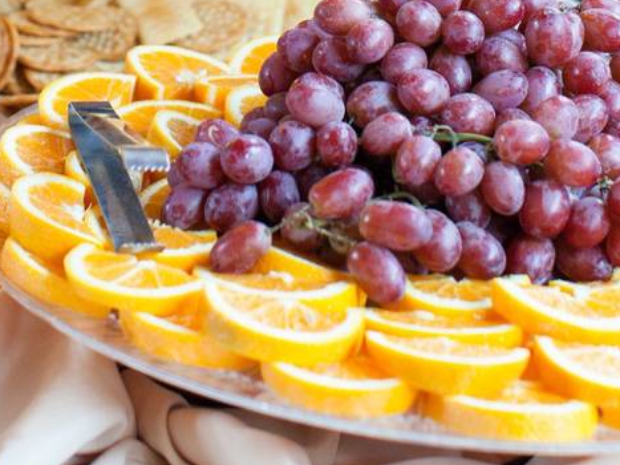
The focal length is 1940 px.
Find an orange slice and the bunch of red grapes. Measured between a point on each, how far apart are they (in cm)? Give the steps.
Orange slice: at (515, 415), depth ≈ 63.9 cm
Bunch of red grapes: at (446, 138), depth ≈ 69.3 cm
Difference in the image plane ≈ 9.2 cm
Depth difference = 69.3 - 63.9 = 5.4 cm
Total distance = √(difference in the image plane² + depth difference²) = √(9.2² + 5.4²) = 10.7 cm
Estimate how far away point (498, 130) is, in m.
0.686
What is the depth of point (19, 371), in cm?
75.0
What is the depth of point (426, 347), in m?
0.650
